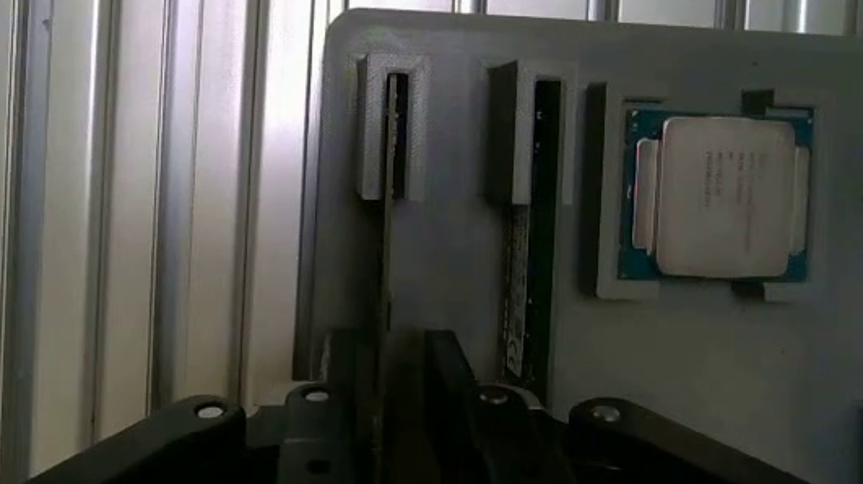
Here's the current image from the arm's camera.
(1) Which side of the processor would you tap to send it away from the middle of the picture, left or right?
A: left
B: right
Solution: A: left
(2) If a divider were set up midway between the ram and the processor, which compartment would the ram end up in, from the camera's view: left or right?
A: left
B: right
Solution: A: left
